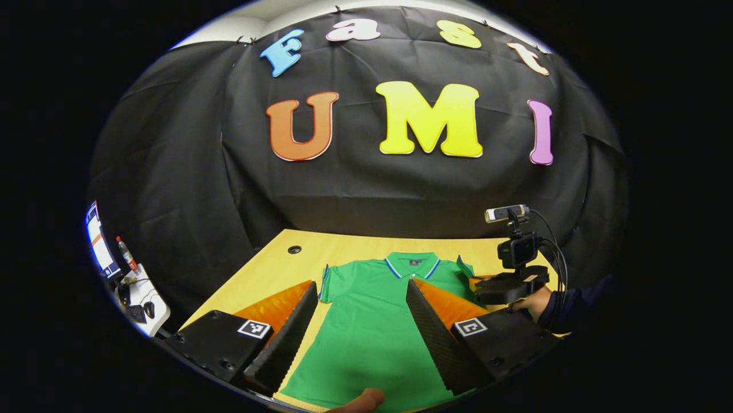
I'd like to know which is nearer the camera: the spot at (223, 192) or the spot at (314, 100).
A. the spot at (223, 192) B. the spot at (314, 100)
=> B. the spot at (314, 100)
Under 40 cm from the camera, the spot at (383, 193)?
A. Yes B. No
=> B. No
From this vantage point, how far off is the spot at (327, 127)?
A. 97.8 cm B. 172.3 cm C. 55.5 cm D. 303.8 cm
=> C. 55.5 cm
Find the distance between the spot at (327, 89) and the camera.
A. 50.6 cm B. 8.6 cm C. 28.1 cm D. 15.6 cm
=> A. 50.6 cm
What depth would a depth sensor at the camera report for the spot at (393, 154)?
A. 54.5 cm B. 31.2 cm C. 95.4 cm
=> A. 54.5 cm
Find the distance between the spot at (386, 191) and the camera.
A. 59.2 cm B. 100.7 cm
=> A. 59.2 cm
